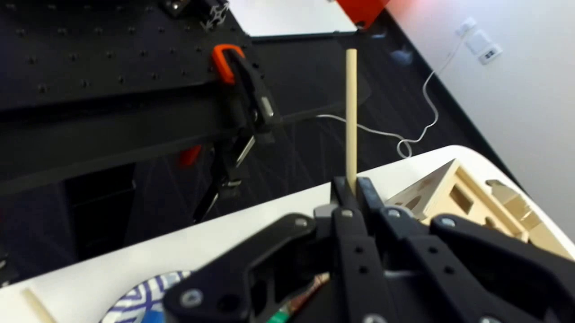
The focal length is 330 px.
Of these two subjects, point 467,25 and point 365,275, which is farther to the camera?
point 467,25

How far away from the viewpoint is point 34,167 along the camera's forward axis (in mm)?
208

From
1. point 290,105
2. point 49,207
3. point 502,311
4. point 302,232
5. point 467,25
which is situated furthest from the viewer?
point 467,25

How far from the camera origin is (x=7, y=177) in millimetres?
197

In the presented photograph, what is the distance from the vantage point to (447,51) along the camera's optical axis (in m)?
2.846

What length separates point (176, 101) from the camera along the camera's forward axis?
0.287 m

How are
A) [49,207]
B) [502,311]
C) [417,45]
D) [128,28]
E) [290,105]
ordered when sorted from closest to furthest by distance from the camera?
1. [502,311]
2. [128,28]
3. [290,105]
4. [49,207]
5. [417,45]

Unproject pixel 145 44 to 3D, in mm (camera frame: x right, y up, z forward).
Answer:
(-126, 102, 286)

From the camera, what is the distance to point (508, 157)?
256.5 cm

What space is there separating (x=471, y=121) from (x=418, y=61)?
0.756 meters

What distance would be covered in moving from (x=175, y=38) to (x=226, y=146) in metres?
0.112

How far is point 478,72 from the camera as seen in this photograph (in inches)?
104.74

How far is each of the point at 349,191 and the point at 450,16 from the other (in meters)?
3.192

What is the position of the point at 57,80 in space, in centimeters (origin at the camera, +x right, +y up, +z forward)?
(-16.4, 5.8, 23.3)

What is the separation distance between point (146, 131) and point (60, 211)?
3.323 feet

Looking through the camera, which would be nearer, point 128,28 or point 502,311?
point 502,311

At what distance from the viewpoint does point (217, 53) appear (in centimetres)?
30.7

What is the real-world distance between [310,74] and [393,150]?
188.5cm

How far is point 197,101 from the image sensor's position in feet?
0.975

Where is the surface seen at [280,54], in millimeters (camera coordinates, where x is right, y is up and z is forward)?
(-11, 126, 385)

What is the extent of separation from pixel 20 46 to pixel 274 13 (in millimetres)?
270

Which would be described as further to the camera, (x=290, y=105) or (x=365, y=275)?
(x=290, y=105)

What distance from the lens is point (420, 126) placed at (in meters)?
2.525
